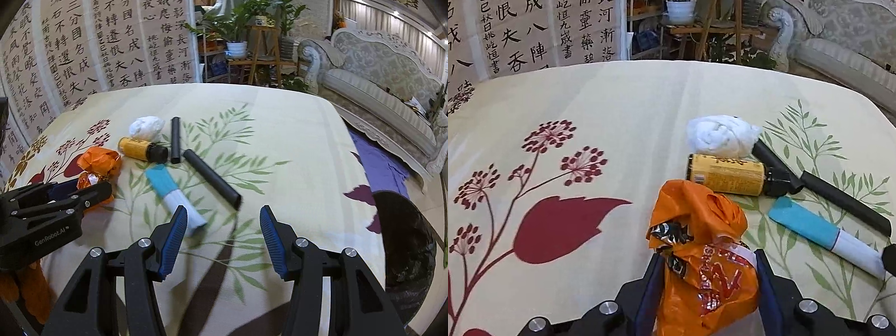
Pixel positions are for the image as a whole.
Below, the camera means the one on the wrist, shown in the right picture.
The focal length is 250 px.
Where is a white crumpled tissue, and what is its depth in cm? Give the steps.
Location: (722, 136)
Opposite edges: (687, 130), (756, 141)
Span in pixels = sqrt((756 - 687)**2 + (141 - 130)**2) = 70 px
Real span ~ 5.0 cm
Distance = focal length * real span / span in pixels = 250 * 5.0 / 70 = 17.9 cm
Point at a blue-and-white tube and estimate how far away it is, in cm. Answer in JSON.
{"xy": [822, 236], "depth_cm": 14.9}
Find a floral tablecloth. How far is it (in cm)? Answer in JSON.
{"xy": [582, 108], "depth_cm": 23.0}
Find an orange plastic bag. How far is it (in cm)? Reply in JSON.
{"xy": [704, 270], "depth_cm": 9.6}
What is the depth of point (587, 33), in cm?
74.7
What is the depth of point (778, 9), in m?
1.24
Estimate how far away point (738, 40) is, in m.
1.16
